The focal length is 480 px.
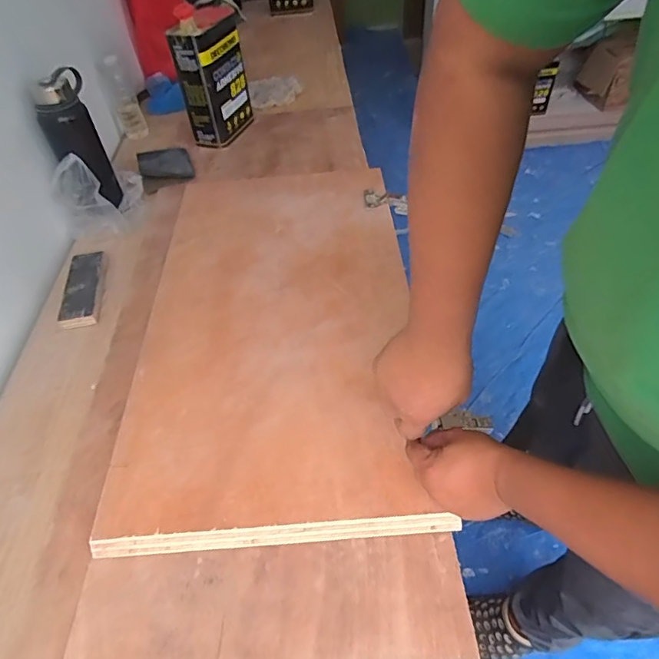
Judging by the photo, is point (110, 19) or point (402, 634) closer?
point (402, 634)

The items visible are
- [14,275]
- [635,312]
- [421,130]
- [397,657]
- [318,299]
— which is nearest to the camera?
[635,312]

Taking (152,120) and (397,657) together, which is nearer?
(397,657)

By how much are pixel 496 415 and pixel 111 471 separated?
1081 millimetres

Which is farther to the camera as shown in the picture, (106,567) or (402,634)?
(106,567)

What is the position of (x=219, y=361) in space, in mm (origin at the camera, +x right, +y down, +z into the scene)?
(-156, 45, 682)

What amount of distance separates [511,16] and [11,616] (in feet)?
2.250

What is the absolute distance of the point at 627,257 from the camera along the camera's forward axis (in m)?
0.246

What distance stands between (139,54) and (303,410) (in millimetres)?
1247

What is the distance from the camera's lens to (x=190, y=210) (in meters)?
0.935

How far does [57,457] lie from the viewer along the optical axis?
63.9 cm

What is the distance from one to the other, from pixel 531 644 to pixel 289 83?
1446 mm

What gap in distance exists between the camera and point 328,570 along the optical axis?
506 millimetres

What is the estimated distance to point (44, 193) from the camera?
0.906 metres

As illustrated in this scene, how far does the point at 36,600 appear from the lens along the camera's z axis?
1.672ft

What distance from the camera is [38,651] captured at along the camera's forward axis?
476 millimetres

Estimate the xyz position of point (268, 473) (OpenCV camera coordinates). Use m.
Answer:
(-0.072, 0.170, 0.569)

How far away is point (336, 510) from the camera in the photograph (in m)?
0.534

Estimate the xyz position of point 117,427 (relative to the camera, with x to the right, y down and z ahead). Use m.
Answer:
(-0.282, 0.130, 0.640)

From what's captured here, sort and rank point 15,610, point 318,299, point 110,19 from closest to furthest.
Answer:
point 15,610, point 318,299, point 110,19

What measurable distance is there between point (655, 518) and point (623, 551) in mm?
33

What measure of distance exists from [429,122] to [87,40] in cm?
117.7

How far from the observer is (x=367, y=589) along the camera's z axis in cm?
49.1
